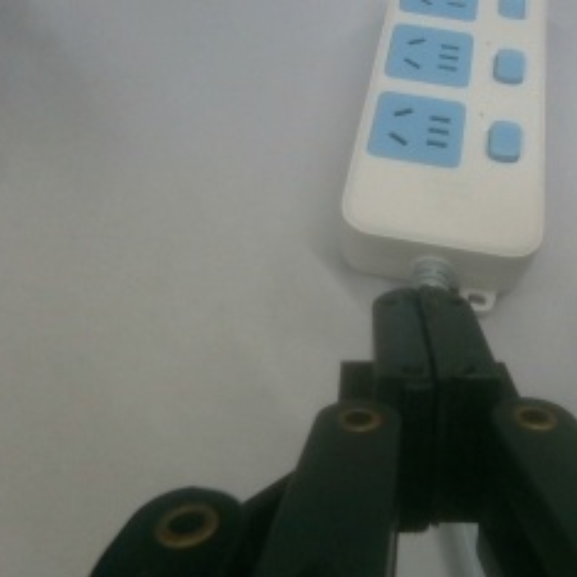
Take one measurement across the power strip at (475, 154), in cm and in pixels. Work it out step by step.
True size ≈ 7.1 cm
Opposite edges: (354, 153), (544, 155)
Apparent size = √((544 − 354)² + (155 − 153)²) = 190 px
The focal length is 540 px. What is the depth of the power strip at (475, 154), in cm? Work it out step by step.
Depth = focal length × true size / apparent size = 540 × 7.1 / 190 = 20.2 cm
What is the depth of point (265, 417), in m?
0.180
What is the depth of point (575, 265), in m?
0.214
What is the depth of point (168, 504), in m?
0.060
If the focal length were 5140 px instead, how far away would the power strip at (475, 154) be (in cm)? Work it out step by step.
Depth = focal length × true size / apparent size = 5140 × 7.1 / 190 = 192.1 cm
